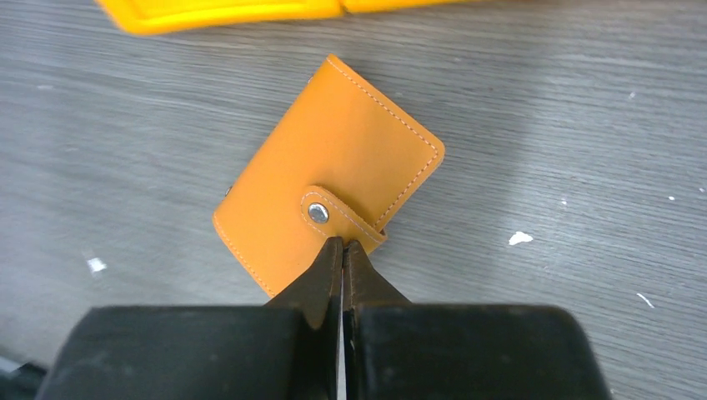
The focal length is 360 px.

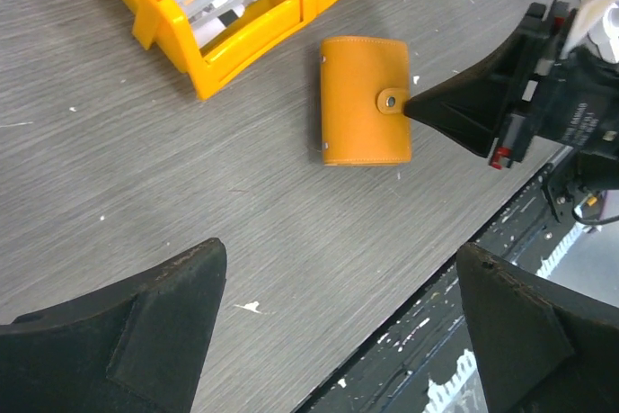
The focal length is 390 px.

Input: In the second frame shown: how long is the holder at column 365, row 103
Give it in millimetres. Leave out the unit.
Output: 104
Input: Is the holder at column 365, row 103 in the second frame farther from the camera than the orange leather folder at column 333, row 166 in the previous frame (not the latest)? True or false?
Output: True.
